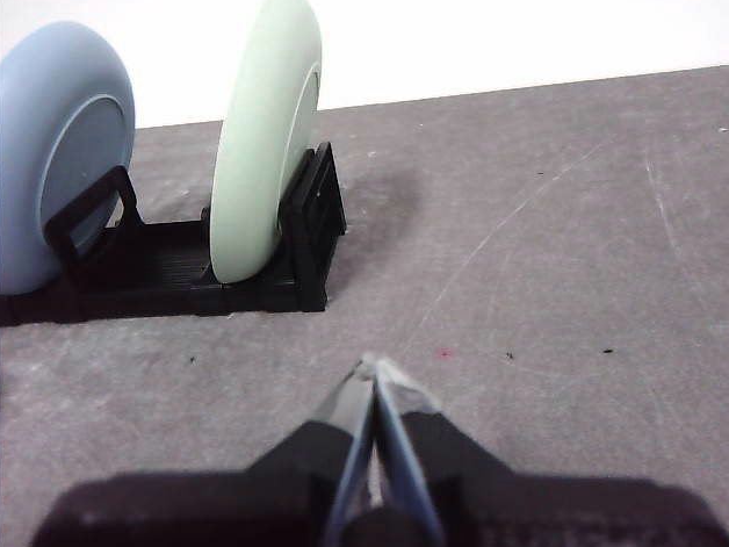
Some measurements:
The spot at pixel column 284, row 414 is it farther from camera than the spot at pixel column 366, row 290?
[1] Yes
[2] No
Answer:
2
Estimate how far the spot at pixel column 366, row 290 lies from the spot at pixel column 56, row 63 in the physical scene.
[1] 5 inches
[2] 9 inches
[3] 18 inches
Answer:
2
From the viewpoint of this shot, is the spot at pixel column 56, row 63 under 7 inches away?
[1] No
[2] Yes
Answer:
1
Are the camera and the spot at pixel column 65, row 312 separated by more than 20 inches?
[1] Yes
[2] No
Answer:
2
